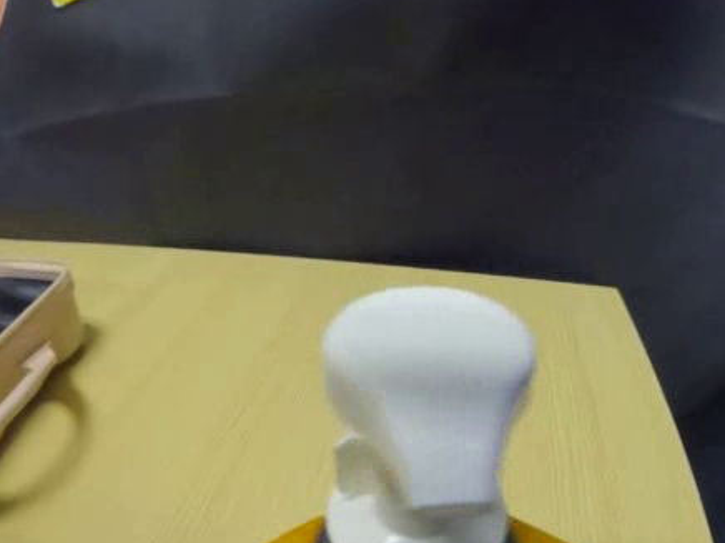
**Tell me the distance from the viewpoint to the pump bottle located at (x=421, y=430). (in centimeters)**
8.3 cm

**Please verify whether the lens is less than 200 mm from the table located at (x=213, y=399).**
No

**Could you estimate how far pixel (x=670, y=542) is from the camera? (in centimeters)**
25.4 cm

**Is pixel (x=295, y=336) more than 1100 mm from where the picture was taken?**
No

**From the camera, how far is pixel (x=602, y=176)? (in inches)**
21.5 in

